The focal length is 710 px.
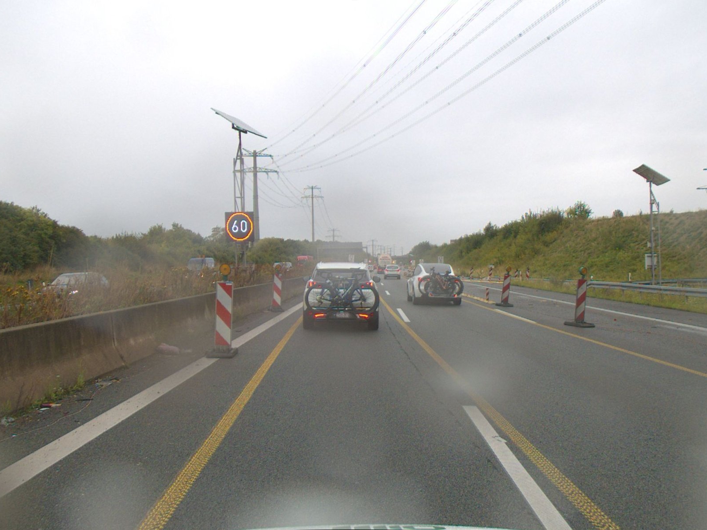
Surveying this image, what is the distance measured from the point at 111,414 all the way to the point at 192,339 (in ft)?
21.3

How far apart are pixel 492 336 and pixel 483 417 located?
8.63 metres

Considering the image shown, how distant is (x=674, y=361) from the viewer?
11732 mm

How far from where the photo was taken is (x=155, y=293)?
14.1 m

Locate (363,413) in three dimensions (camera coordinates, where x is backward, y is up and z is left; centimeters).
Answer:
(-747, -148, -11)

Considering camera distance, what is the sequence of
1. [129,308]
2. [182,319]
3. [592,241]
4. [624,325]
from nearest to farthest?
[129,308]
[182,319]
[624,325]
[592,241]

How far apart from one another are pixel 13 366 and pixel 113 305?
4158 millimetres

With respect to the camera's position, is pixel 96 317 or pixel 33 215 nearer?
pixel 96 317

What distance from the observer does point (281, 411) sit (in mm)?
7484

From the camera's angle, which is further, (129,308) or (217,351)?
(217,351)

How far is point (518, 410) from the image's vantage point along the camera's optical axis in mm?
7665

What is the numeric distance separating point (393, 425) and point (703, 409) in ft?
11.3

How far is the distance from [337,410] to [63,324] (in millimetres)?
3569

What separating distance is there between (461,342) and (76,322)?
7.75 metres

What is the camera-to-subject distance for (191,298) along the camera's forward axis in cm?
1478

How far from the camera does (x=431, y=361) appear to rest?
11.4 m

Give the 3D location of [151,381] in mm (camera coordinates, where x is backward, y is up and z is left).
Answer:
(-9265, -1445, 2617)

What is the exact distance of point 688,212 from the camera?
66.6 metres

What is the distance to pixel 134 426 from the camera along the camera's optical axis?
671 cm

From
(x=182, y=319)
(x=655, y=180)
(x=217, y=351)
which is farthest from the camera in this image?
(x=655, y=180)

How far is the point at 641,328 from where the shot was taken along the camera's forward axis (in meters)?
17.8

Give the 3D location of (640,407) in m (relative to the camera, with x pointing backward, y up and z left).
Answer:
(-7.77, -1.48, -3.12)

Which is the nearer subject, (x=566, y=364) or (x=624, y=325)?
(x=566, y=364)
